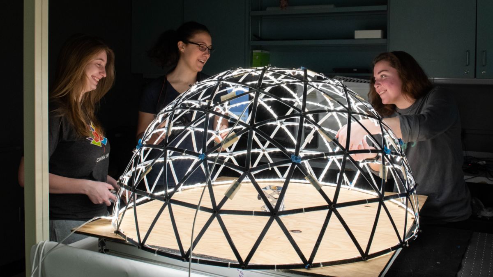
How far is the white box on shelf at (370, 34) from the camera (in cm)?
389.1
